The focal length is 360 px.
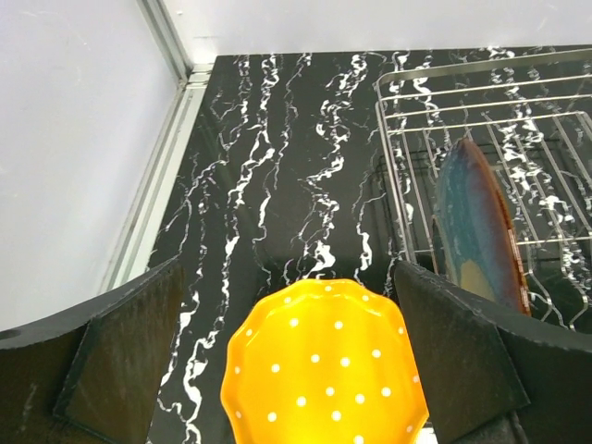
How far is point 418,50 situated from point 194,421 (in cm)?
66.4

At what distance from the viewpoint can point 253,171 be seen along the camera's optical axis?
0.542 metres

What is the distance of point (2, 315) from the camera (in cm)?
38.2

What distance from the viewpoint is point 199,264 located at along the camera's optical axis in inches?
18.72

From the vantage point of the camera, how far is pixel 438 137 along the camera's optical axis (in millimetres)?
535

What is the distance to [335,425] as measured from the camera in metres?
0.325

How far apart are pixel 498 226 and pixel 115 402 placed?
0.217 m

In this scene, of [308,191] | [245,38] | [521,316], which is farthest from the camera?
[245,38]

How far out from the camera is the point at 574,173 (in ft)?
1.570

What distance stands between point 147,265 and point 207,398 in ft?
0.637

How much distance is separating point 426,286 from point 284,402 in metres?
0.275

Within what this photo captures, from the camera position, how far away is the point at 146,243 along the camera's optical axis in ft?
1.662

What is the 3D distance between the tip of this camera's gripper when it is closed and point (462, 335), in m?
0.072

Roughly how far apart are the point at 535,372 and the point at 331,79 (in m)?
0.625

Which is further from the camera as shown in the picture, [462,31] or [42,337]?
[462,31]

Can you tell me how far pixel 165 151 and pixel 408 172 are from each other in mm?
396

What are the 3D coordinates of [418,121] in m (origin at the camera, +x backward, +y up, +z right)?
(-0.555, 0.160, 0.187)

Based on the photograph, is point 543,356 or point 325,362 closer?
point 543,356

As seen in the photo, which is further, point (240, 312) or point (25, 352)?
point (240, 312)

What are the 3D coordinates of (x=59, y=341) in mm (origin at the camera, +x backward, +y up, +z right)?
(-69, -23, -46)

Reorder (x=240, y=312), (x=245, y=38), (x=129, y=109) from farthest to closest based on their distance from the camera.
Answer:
(x=245, y=38) → (x=129, y=109) → (x=240, y=312)

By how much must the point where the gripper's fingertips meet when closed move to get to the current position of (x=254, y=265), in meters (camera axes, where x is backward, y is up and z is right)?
(-0.316, -0.033, -0.053)

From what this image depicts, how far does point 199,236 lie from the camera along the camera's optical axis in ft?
1.627

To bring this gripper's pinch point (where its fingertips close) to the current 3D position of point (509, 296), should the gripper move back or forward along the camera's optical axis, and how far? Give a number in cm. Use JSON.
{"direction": "forward", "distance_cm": 6.2}

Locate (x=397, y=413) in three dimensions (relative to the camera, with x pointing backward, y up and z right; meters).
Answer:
(-0.326, -0.171, 0.091)

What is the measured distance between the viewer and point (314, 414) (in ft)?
1.090

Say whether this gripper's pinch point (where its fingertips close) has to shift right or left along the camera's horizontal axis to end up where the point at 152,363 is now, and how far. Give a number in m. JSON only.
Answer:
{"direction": "left", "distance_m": 0.044}
